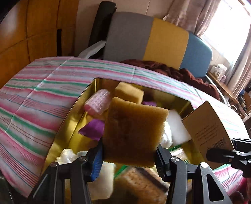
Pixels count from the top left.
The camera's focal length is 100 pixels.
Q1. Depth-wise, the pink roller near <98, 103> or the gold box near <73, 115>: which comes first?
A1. gold box

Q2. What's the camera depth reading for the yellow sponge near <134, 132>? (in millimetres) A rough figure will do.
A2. 89

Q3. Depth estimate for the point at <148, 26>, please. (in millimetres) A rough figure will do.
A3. 738

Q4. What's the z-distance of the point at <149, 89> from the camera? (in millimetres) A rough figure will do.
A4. 266

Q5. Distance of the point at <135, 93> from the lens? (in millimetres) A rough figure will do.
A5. 224

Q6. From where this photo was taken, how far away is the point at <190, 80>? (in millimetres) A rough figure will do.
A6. 682

